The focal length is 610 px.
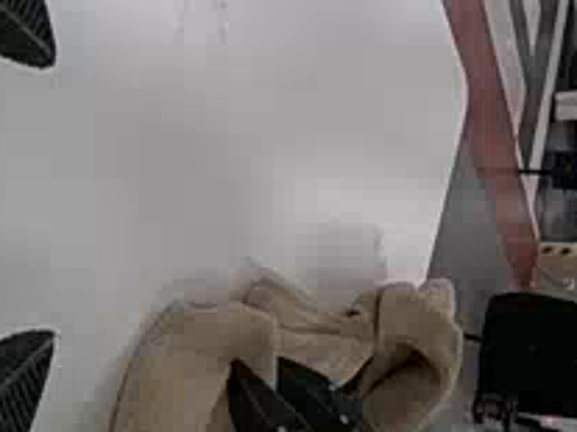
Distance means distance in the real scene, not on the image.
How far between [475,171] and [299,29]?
3899mm

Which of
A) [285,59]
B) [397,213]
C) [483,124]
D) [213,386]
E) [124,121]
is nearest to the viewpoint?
[124,121]

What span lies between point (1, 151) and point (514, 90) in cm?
519.7

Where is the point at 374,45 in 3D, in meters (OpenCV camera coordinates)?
(0.081, -0.159, 0.561)

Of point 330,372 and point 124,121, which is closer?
point 124,121

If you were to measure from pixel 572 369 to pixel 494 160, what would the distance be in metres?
1.580

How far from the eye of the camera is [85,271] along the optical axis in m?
0.297

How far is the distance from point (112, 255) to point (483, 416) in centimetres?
486.1

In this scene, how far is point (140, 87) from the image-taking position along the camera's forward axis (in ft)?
1.039

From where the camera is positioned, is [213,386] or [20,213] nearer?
[20,213]

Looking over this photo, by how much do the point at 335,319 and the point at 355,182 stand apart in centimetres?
13.6

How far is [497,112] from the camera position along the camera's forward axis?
453.9 centimetres

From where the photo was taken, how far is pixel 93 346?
307mm

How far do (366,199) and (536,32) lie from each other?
5681 millimetres

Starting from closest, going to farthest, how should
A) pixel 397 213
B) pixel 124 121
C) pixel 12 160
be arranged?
pixel 12 160 < pixel 124 121 < pixel 397 213

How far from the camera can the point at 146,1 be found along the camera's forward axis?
313mm

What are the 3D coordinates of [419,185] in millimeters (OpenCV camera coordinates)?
(153, -36, 708)

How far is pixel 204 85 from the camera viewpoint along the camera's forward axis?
14.20 inches

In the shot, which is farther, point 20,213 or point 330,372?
point 330,372

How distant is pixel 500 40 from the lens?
14.378 ft

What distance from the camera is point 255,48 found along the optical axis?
40.1cm

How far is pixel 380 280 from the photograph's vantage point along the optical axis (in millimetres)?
630

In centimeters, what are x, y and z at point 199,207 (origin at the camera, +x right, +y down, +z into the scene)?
(-5.4, -0.5, 36.8)
